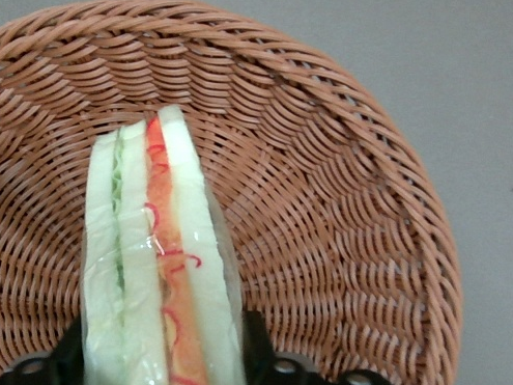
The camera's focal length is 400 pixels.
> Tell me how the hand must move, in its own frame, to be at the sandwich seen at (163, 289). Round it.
0 centimetres left / 3 centimetres up / 3 centimetres back.
